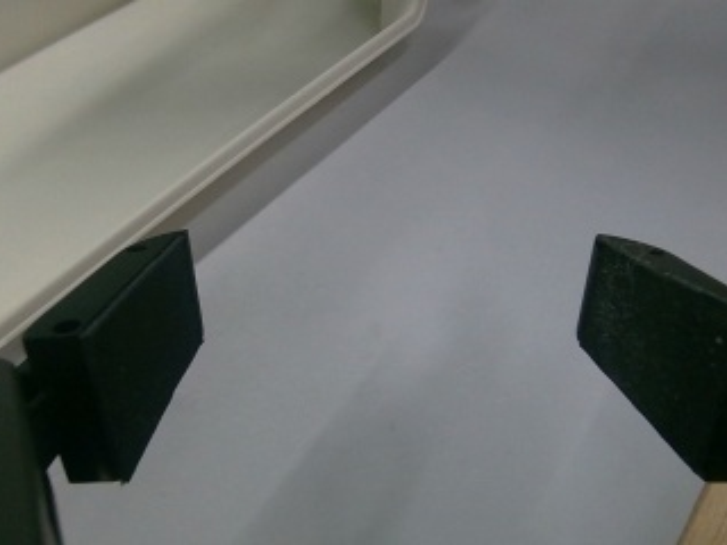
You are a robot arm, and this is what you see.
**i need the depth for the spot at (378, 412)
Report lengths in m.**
0.146 meters or so.

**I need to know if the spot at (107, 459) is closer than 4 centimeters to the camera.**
No.

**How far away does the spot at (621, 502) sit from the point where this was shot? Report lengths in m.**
It's about 0.127 meters away.

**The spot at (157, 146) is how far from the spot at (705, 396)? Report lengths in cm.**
Just about 22.3 centimeters.

